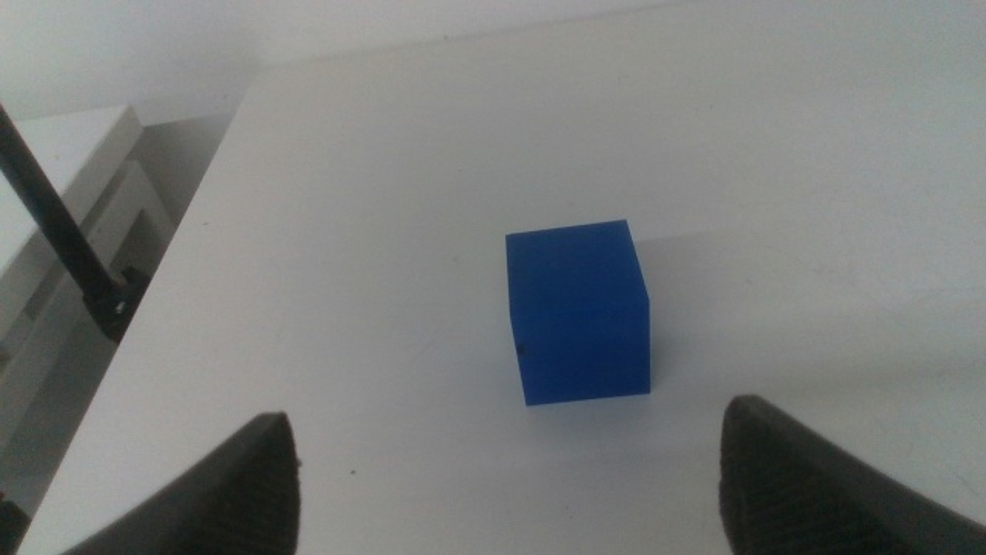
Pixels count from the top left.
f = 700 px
Q: Need the left-right offset of the blue cube wrt the fingertips.
A: Maybe 1.0 inches right.
Q: Project the fingertip-to-blue cube vector onto the approach axis: how long is it?
A: 4.4 inches.
